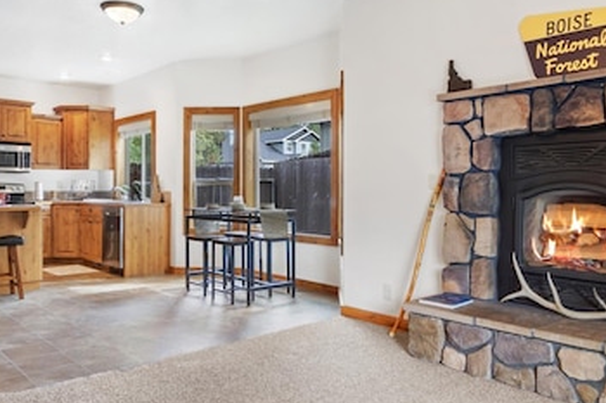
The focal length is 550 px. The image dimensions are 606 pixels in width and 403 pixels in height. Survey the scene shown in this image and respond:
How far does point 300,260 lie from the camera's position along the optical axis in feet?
20.9

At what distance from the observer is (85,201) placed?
8.05 meters

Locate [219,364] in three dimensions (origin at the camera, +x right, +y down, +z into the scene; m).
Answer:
(-0.54, 1.04, 3.49)

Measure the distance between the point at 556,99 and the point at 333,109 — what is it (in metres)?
2.83

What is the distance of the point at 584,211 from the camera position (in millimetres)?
3436

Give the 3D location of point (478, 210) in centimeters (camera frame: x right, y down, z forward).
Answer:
(118, 6, 371)

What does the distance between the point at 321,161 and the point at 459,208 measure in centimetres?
267

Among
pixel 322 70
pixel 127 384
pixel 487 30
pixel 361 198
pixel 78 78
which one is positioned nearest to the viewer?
pixel 127 384

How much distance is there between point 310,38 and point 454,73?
8.52 ft

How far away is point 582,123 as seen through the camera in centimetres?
325

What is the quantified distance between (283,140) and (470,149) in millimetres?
3436

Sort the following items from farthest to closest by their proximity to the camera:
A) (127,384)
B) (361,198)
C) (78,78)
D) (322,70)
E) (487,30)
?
(78,78) → (322,70) → (361,198) → (487,30) → (127,384)

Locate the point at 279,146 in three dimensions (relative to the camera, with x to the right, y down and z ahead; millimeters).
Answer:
(-300, -698, 6931)

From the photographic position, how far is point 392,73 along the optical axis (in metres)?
4.35

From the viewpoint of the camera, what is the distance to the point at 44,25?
5.54m

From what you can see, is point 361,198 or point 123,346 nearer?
point 123,346

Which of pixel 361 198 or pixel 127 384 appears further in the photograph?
pixel 361 198

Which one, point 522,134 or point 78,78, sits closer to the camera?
point 522,134

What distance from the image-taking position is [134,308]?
16.7 ft

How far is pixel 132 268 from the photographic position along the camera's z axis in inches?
274

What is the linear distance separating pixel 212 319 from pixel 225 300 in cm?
81

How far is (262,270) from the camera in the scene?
666 cm

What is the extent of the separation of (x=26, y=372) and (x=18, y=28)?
3.88 meters
